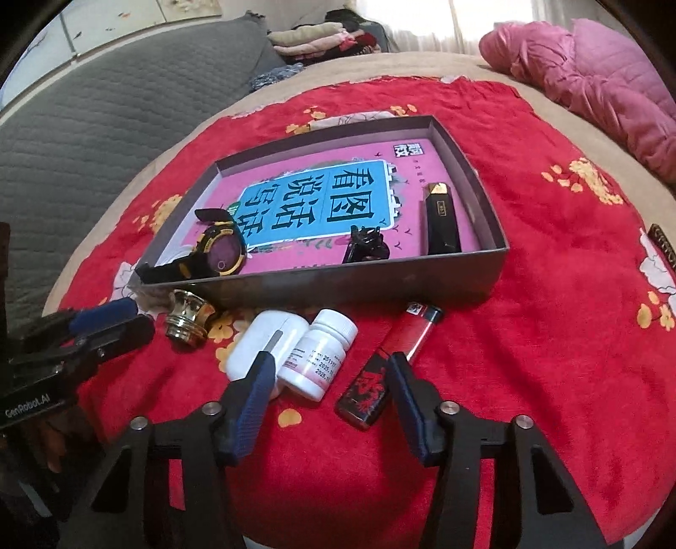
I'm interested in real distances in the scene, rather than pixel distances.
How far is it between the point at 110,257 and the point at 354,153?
39.8 centimetres

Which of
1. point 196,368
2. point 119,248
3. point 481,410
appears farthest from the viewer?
point 119,248

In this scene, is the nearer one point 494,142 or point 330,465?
point 330,465

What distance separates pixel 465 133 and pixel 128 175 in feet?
2.944

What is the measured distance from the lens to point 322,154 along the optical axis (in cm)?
28.9

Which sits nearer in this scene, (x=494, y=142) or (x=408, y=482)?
(x=408, y=482)

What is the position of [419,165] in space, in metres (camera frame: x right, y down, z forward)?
(0.085, -0.122, 0.226)

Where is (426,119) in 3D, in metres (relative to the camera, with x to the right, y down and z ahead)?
(0.109, -0.198, 0.243)

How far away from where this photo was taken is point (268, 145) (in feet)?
0.977

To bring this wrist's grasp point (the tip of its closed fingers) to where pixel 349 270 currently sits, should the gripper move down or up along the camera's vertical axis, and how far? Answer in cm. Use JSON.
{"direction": "up", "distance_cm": 4.6}

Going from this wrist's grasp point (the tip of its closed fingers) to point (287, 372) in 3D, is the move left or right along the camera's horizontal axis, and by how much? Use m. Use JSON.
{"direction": "left", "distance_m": 0.024}

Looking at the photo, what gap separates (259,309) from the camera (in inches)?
7.13

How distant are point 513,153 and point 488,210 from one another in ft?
0.591

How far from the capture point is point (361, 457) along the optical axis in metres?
0.107

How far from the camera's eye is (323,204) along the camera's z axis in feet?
0.728

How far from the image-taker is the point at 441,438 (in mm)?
65

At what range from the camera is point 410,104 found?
351 mm

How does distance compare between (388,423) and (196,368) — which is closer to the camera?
(388,423)

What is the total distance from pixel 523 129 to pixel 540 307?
1.045ft

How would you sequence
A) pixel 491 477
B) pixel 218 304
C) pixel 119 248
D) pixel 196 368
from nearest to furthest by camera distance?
pixel 491 477
pixel 196 368
pixel 218 304
pixel 119 248

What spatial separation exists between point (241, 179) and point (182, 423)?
1.042ft

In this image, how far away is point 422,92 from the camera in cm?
39.3

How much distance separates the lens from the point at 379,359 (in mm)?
133

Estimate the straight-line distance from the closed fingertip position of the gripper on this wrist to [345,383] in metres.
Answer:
0.018

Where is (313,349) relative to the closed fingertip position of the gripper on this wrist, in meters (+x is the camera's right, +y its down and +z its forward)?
(-0.011, -0.006, 0.002)

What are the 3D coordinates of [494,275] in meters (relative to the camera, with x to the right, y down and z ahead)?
(0.091, -0.008, 0.126)

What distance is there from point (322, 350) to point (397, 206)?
0.432ft
